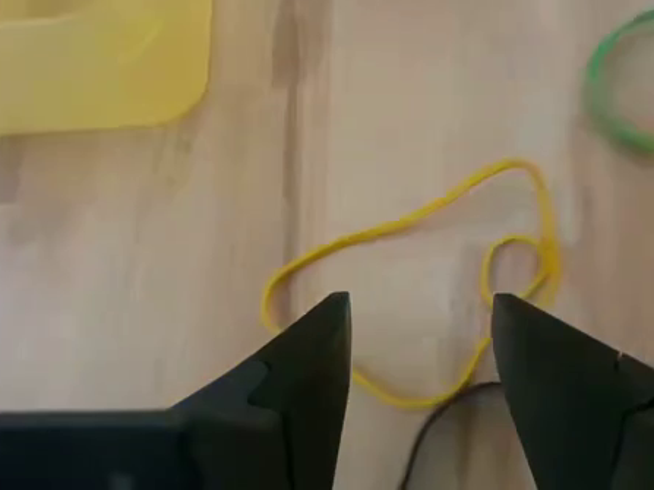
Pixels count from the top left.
- Aligning with the translucent-yellow bin at [59, 46]. Lateral correction? Vertical correction? Give it in cm. No need to be exact.
= 10 left, then 6 up
- Does the TCP fall short of the translucent-yellow bin at [59, 46] after 1.7 centimeters along its heading? (yes/no)
= yes
